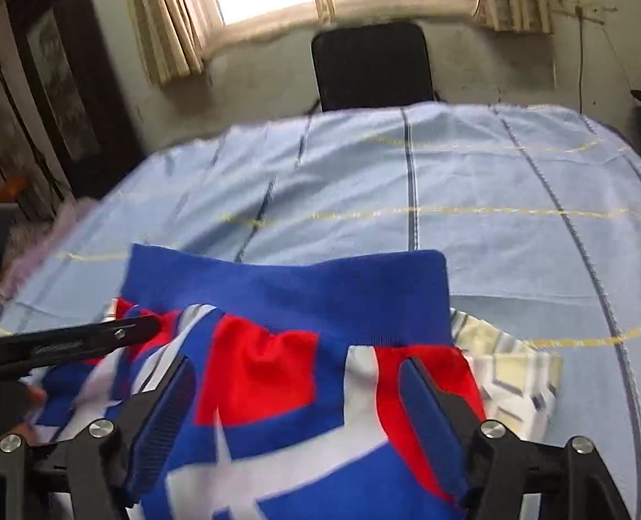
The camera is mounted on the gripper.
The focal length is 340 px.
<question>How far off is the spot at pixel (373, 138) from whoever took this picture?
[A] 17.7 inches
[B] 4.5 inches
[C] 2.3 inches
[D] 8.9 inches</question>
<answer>A</answer>
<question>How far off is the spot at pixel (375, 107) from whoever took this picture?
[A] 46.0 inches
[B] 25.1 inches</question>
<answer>A</answer>
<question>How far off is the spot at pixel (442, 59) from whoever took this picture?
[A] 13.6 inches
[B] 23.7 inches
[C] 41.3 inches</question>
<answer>C</answer>
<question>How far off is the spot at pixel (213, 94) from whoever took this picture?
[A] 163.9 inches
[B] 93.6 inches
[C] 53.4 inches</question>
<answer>C</answer>
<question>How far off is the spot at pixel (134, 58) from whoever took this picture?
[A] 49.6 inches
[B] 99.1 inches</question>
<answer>A</answer>
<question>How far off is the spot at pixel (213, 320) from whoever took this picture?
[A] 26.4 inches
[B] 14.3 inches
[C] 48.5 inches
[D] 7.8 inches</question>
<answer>D</answer>
